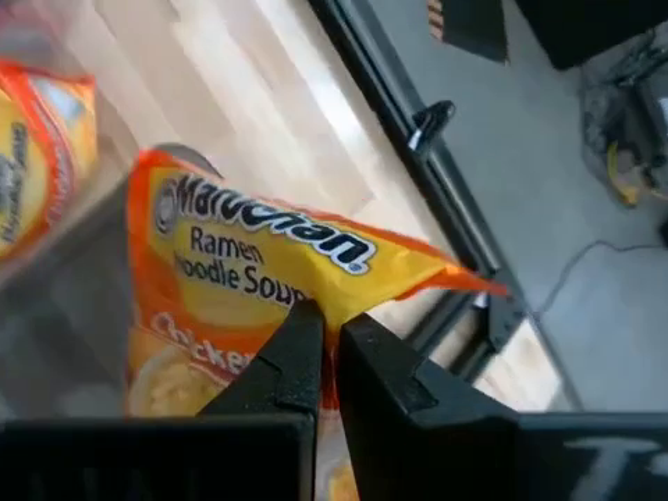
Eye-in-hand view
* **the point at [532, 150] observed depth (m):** 2.1
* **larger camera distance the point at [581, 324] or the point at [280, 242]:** point at [581, 324]
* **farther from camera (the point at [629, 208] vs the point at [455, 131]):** point at [629, 208]
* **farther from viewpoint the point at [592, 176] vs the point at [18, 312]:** point at [592, 176]
